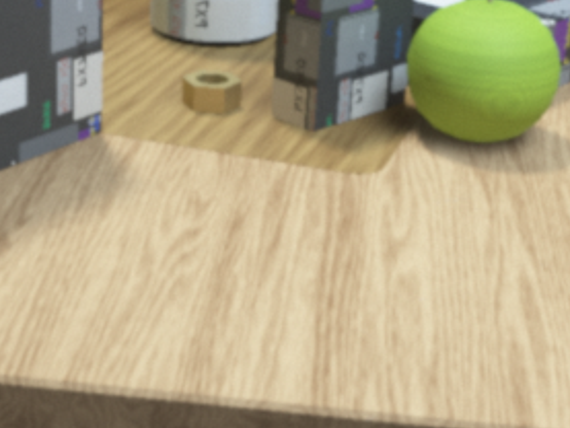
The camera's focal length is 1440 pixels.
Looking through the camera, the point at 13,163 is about 624 millimetres away.
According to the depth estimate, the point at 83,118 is 655 millimetres from the camera.
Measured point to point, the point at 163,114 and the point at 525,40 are 176 millimetres apart.
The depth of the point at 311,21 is 667 millimetres.
